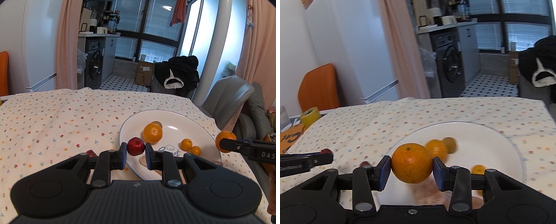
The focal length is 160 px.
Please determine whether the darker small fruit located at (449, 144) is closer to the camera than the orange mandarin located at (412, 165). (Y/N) N.
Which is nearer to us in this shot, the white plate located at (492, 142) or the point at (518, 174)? The point at (518, 174).
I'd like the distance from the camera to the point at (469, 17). 89.8 in.
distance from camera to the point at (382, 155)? 12.4 in.
